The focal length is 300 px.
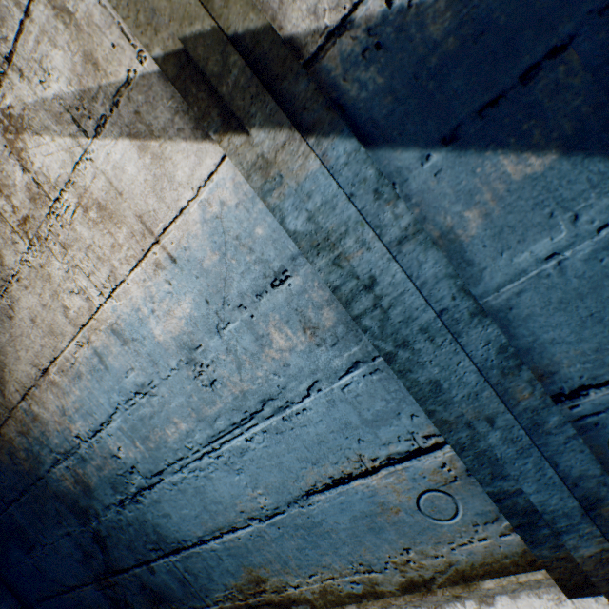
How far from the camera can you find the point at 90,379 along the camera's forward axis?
1231mm

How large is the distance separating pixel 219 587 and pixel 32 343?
134 centimetres

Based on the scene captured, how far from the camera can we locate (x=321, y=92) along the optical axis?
66cm

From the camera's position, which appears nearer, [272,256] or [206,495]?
[272,256]

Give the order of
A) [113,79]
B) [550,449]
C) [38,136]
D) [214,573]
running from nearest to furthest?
[550,449], [113,79], [38,136], [214,573]

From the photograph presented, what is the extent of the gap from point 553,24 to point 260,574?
187 centimetres

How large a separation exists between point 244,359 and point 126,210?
1.94ft

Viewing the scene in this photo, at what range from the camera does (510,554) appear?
2.86 ft

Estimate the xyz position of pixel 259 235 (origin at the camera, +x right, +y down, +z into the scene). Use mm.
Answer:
(-124, -189, 835)

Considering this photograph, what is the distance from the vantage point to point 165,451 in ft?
3.99

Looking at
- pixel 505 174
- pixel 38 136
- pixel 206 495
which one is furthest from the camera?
pixel 206 495

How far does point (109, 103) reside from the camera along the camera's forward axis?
86 cm

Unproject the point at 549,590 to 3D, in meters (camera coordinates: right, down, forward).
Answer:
(0.68, 0.79, 0.84)

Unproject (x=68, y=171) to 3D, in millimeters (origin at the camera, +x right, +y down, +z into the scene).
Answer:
(-752, -424, 973)

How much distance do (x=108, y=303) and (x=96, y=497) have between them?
3.46 ft

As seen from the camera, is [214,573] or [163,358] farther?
[214,573]

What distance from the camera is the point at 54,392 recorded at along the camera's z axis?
133 centimetres

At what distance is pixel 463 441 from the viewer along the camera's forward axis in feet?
2.56

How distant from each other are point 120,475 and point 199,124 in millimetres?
1459

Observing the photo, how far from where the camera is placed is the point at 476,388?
0.71m

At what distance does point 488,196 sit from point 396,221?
195 millimetres

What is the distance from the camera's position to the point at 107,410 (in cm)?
126
